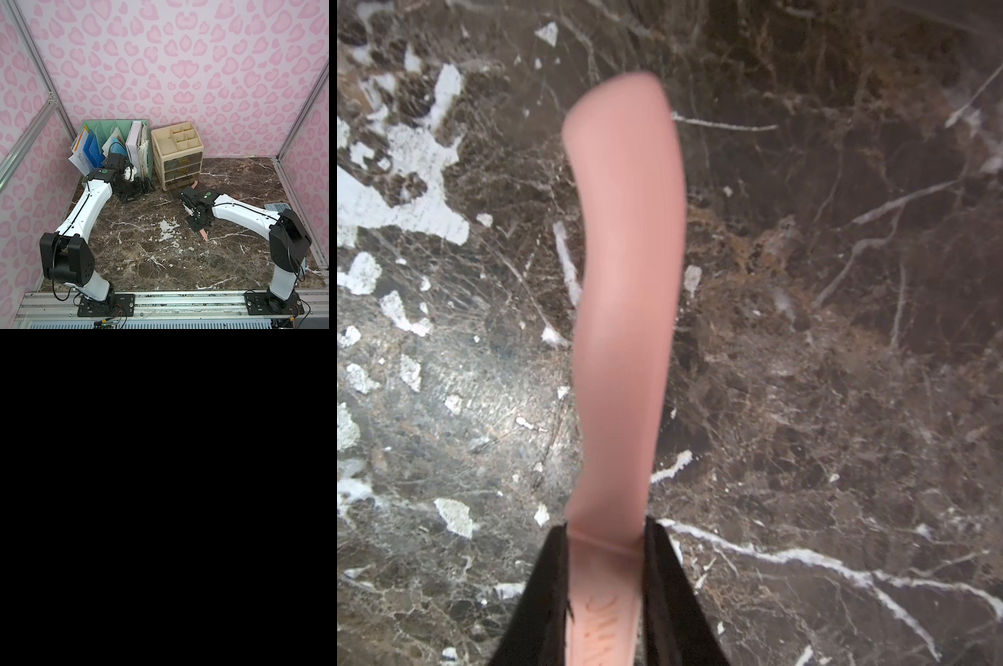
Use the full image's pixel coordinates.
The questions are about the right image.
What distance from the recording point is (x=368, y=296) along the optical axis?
0.125 meters

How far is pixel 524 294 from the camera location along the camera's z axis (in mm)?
141

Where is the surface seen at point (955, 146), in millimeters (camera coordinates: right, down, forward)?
(111, -70, 174)

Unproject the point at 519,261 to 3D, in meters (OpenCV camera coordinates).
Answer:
(-0.059, -0.026, 0.137)

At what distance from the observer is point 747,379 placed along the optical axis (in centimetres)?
17.7

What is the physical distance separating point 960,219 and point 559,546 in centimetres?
19.9

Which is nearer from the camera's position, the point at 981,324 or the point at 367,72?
the point at 367,72

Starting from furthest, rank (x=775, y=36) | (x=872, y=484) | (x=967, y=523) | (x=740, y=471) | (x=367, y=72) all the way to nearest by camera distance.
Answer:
(x=967, y=523) → (x=872, y=484) → (x=740, y=471) → (x=775, y=36) → (x=367, y=72)

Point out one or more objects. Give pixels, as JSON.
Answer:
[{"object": "pink knife", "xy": [622, 289]}]

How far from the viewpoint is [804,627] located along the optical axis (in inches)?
9.13

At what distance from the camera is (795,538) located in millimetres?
211

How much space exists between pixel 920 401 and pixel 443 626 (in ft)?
0.850

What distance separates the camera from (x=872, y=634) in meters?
0.247

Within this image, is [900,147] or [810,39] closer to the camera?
[810,39]

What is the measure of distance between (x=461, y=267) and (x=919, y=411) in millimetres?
221

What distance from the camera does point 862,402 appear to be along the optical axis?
197mm

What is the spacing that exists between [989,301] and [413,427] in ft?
0.862

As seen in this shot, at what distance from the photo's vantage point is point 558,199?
136 mm
